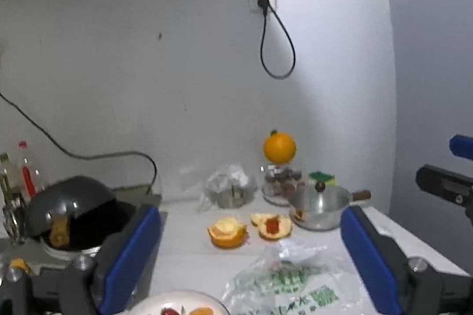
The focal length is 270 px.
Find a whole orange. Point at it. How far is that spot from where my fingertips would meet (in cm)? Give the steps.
Where the fingertips would meet: at (248, 208), depth ~ 13.1 cm
Whole orange: at (280, 146), depth ~ 74.8 cm
Ahead = object depth - fingertip depth = 74.8 - 13.1 = 61.7 cm
Right of the fingertips ~ 8.8 cm
Down from the fingertips ~ -1.1 cm
Straight-line distance = sqrt(ahead**2 + right**2 + down**2) = sqrt(61.7**2 + 8.8**2 + (-1.1)**2) = 62.3 cm
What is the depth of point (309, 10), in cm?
84.3
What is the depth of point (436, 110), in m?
0.595
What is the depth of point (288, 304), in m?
0.411
